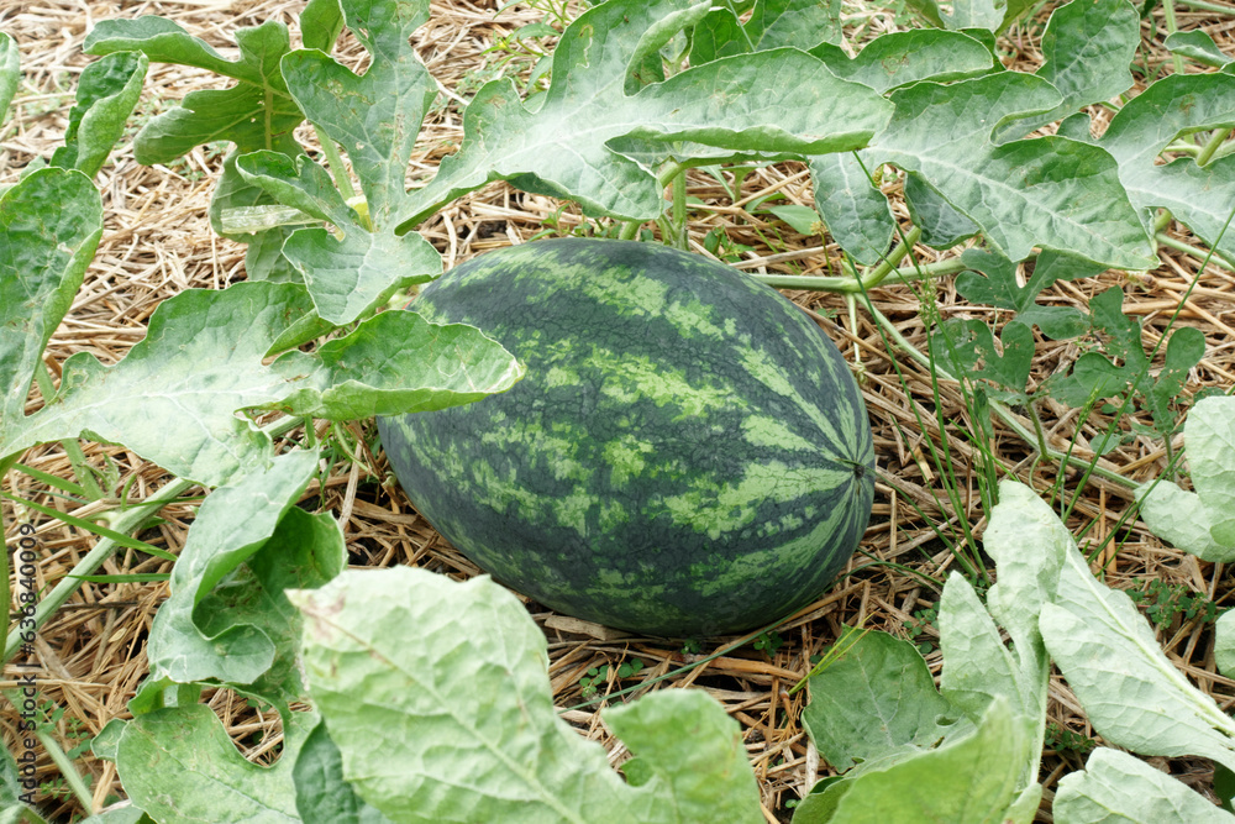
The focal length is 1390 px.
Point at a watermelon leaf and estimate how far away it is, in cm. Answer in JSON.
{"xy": [1013, 171], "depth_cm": 76.7}
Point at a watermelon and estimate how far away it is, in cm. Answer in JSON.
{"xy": [645, 439], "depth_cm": 75.7}
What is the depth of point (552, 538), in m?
0.773
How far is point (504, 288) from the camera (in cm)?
82.7
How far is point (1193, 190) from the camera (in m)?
0.806
